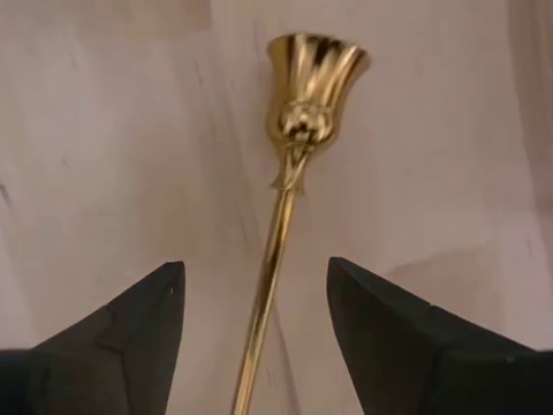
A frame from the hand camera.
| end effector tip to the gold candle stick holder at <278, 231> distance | 0.031m |
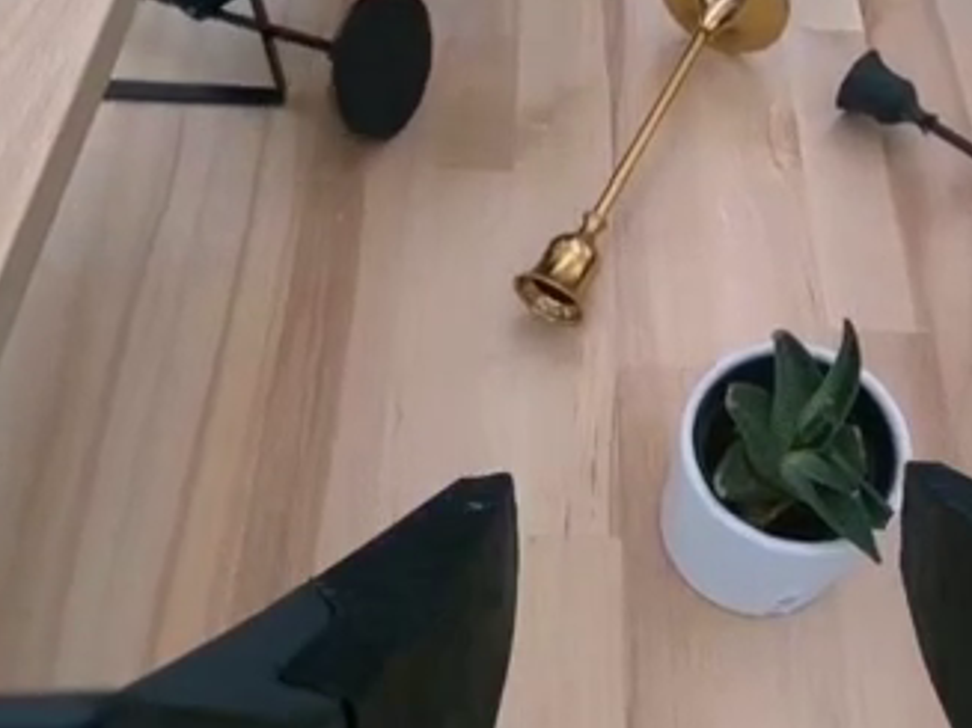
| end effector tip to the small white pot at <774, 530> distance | 0.207m |
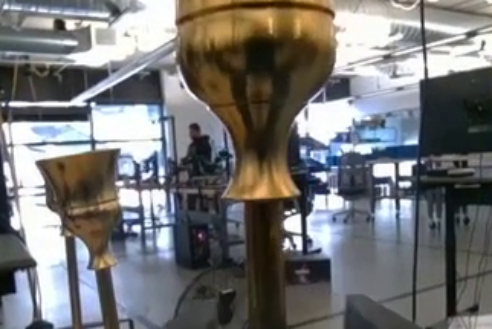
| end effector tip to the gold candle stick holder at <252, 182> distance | 0.044m |
